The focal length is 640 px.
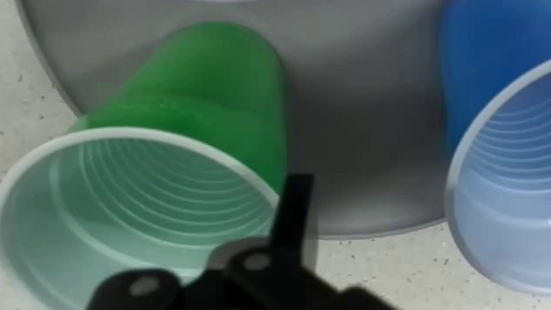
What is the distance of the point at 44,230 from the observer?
22.4cm

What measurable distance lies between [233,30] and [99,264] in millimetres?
109

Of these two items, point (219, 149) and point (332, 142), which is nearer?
point (219, 149)

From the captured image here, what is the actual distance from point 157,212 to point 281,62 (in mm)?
86

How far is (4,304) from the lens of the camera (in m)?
0.390

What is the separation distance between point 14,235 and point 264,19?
0.134 metres

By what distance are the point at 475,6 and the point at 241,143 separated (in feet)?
0.347

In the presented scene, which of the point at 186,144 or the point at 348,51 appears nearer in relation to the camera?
the point at 186,144

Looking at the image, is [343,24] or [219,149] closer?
[219,149]

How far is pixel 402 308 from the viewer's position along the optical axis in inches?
14.75

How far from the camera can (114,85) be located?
30.3 centimetres

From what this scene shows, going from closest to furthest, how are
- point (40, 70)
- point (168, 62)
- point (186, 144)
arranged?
point (186, 144) → point (168, 62) → point (40, 70)

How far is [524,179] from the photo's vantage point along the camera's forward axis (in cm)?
22.4

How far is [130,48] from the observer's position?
0.295m

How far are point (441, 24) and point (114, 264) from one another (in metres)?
0.163

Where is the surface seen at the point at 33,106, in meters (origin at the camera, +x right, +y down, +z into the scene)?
(-0.112, -0.023, 0.320)

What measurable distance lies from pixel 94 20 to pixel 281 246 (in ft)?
0.653

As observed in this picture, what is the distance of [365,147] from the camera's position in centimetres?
31.3

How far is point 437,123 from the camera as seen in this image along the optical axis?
0.991ft

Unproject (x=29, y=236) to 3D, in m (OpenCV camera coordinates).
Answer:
(-0.076, 0.025, 0.216)

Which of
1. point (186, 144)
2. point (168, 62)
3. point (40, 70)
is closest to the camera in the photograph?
point (186, 144)

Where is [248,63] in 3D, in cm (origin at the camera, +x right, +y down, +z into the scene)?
(-1.0, -3.6, 25.2)

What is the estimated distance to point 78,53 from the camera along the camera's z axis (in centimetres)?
29.4
